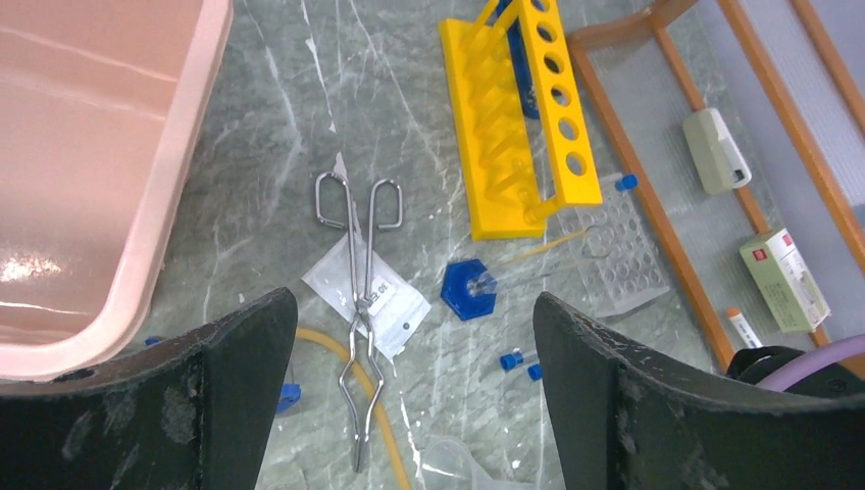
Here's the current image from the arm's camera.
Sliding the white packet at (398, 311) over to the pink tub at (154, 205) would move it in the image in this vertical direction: up.
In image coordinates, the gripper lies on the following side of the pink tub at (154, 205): right.
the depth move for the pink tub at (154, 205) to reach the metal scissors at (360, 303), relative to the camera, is farther
